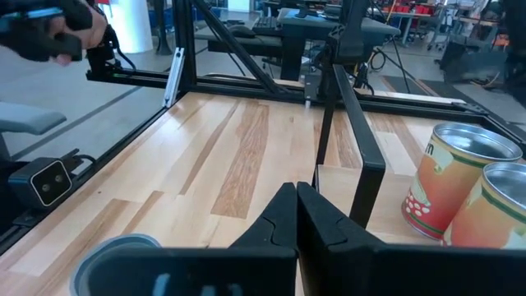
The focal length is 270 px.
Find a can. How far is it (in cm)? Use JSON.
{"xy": [464, 147], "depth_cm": 24.5}
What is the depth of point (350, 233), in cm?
6.4
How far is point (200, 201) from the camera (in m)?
0.356
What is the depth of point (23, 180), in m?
0.289
